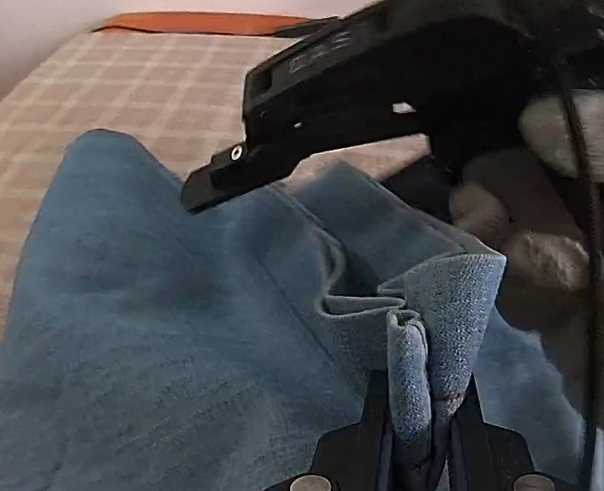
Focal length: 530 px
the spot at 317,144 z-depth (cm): 13.1
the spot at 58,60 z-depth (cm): 47.7
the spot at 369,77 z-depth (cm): 12.1
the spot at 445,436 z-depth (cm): 9.9
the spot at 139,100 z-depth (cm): 40.8
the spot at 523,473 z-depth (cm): 7.6
